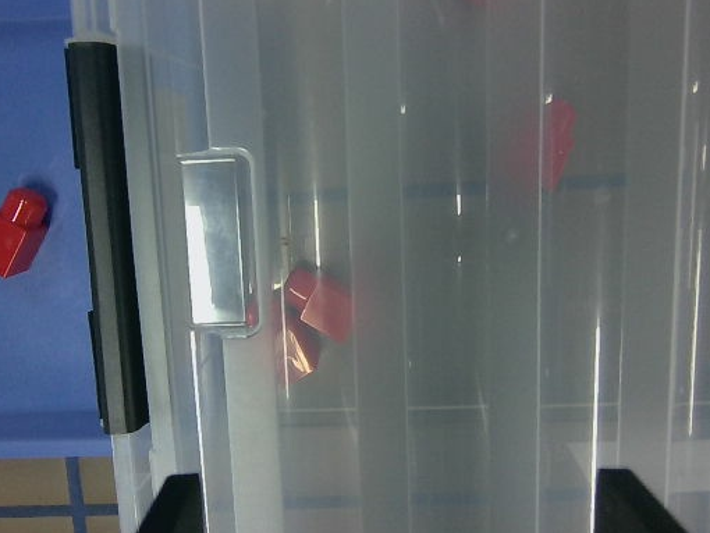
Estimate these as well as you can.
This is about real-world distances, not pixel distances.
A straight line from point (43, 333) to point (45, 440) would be 7.6 centimetres long.
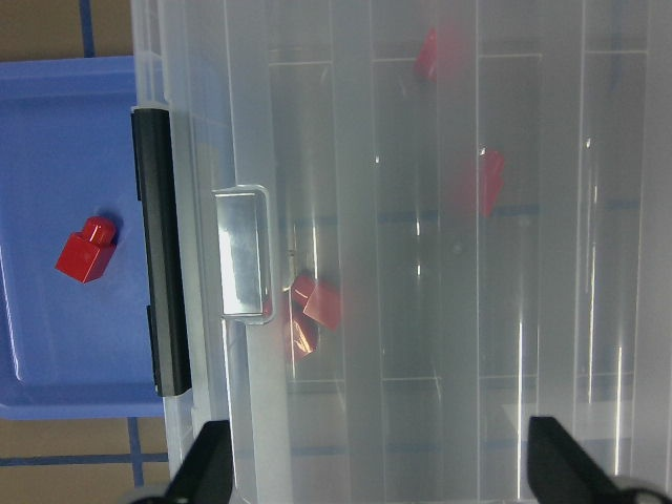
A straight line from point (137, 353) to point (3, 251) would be 16.0 centimetres long.
